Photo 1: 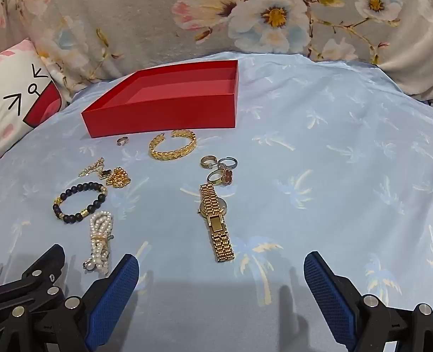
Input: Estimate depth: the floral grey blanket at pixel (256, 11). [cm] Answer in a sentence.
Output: The image puts the floral grey blanket at pixel (256, 11) at a depth of 45.3 centimetres.
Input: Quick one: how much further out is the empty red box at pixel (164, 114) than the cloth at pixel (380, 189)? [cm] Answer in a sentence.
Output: The camera's distance to the empty red box at pixel (164, 114) is greater than its distance to the cloth at pixel (380, 189) by 10.9 centimetres.
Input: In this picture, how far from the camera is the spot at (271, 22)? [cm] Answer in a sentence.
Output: The spot at (271, 22) lies at roughly 47.1 centimetres from the camera.
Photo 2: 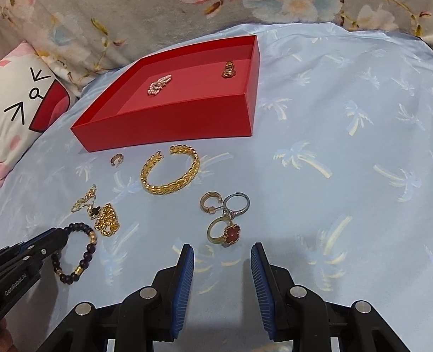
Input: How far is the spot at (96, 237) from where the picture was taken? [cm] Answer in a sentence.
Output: In camera coordinates, the spot at (96, 237) has a depth of 17.7 centimetres.
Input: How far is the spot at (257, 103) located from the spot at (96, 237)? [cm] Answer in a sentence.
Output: Between the spot at (257, 103) and the spot at (96, 237), the distance is 23.4 centimetres.
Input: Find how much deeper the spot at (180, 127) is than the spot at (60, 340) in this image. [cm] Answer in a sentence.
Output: How much farther the spot at (180, 127) is than the spot at (60, 340) from the camera: 18.5 centimetres.
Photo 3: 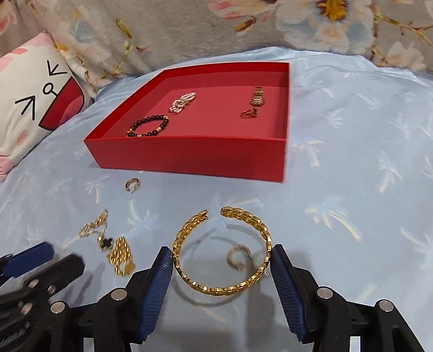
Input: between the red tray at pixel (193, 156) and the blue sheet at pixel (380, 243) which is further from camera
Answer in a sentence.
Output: Looking at the red tray at pixel (193, 156) and the blue sheet at pixel (380, 243), the one further back is the red tray.
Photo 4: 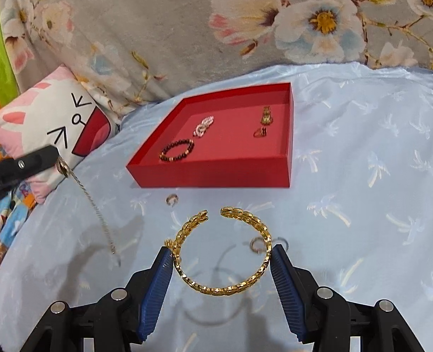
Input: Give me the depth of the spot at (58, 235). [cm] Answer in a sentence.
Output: Measured from the camera, the spot at (58, 235) is 33.3 centimetres away.
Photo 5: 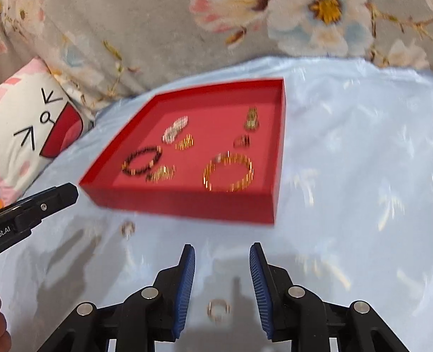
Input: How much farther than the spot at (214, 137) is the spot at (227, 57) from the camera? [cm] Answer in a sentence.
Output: The depth of the spot at (227, 57) exceeds that of the spot at (214, 137) by 11.9 centimetres.
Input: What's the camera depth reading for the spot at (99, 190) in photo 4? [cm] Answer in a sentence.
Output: Seen from the camera, the spot at (99, 190) in photo 4 lies at a depth of 40.2 centimetres.
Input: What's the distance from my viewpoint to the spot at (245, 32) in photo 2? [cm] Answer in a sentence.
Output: The scene depth at the spot at (245, 32) in photo 2 is 42.5 centimetres.
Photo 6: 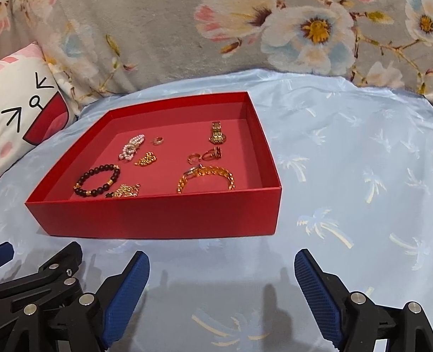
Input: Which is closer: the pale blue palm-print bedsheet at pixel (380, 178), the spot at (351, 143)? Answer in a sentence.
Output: From the camera's viewpoint, the closer of the pale blue palm-print bedsheet at pixel (380, 178) and the spot at (351, 143) is the pale blue palm-print bedsheet at pixel (380, 178).
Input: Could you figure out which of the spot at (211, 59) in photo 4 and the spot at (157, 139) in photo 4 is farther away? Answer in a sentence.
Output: Comparing the spot at (157, 139) in photo 4 and the spot at (211, 59) in photo 4, the more distant object is the spot at (211, 59) in photo 4.
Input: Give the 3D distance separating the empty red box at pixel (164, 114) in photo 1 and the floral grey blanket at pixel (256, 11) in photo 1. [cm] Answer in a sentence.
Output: The actual distance between the empty red box at pixel (164, 114) in photo 1 and the floral grey blanket at pixel (256, 11) in photo 1 is close to 42.1 centimetres.
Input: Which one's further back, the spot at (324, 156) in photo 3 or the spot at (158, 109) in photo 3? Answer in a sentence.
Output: Of the spot at (324, 156) in photo 3 and the spot at (158, 109) in photo 3, the more remote from the camera is the spot at (158, 109) in photo 3.
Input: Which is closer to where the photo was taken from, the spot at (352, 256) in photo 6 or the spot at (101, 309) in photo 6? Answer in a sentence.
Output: From the camera's viewpoint, the closer of the spot at (352, 256) in photo 6 and the spot at (101, 309) in photo 6 is the spot at (101, 309) in photo 6.
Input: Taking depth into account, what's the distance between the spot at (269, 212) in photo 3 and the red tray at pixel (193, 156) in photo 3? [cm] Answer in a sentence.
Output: Going straight from the spot at (269, 212) in photo 3 to the red tray at pixel (193, 156) in photo 3 covers 8.9 centimetres.
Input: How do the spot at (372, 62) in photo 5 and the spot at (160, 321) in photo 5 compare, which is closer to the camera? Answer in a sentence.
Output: Of the spot at (372, 62) in photo 5 and the spot at (160, 321) in photo 5, the camera is closer to the spot at (160, 321) in photo 5.
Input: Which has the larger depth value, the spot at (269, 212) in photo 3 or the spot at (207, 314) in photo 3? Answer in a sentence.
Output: Of the spot at (269, 212) in photo 3 and the spot at (207, 314) in photo 3, the one farther from the camera is the spot at (269, 212) in photo 3.
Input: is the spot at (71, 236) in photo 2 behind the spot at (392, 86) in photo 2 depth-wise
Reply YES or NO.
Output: NO.
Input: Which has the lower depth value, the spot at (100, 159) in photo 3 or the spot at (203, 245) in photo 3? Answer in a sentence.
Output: Of the spot at (100, 159) in photo 3 and the spot at (203, 245) in photo 3, the camera is closer to the spot at (203, 245) in photo 3.
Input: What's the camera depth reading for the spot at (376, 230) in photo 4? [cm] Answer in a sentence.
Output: Measured from the camera, the spot at (376, 230) in photo 4 is 17.6 centimetres away.
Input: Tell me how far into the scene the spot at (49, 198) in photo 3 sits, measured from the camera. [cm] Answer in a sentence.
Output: The camera sees the spot at (49, 198) in photo 3 at a depth of 25.2 centimetres.
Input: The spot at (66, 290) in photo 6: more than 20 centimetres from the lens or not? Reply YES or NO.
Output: NO.
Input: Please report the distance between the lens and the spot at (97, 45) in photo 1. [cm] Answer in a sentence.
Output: The image puts the spot at (97, 45) in photo 1 at a depth of 50.0 centimetres.
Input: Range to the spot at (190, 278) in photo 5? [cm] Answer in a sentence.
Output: The camera sees the spot at (190, 278) in photo 5 at a depth of 9.7 centimetres.
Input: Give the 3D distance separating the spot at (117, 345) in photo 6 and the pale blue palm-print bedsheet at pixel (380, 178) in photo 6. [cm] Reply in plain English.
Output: Straight-line distance, the spot at (117, 345) in photo 6 to the pale blue palm-print bedsheet at pixel (380, 178) in photo 6: 30.5 centimetres.
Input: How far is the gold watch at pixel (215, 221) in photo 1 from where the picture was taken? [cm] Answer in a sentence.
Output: Seen from the camera, the gold watch at pixel (215, 221) in photo 1 lies at a depth of 16.6 centimetres.
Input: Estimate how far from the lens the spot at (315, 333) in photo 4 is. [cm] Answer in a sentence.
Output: In camera coordinates, the spot at (315, 333) in photo 4 has a depth of 5.6 centimetres.
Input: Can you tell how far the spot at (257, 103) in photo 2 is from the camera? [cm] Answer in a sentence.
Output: The z-distance from the camera to the spot at (257, 103) in photo 2 is 26.1 centimetres.
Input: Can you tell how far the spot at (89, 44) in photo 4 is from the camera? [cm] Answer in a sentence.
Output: The distance from the camera to the spot at (89, 44) in photo 4 comes out to 48.2 centimetres.
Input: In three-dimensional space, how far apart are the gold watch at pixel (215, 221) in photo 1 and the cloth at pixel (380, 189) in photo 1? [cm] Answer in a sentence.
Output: The gold watch at pixel (215, 221) in photo 1 and the cloth at pixel (380, 189) in photo 1 are 17.3 centimetres apart.
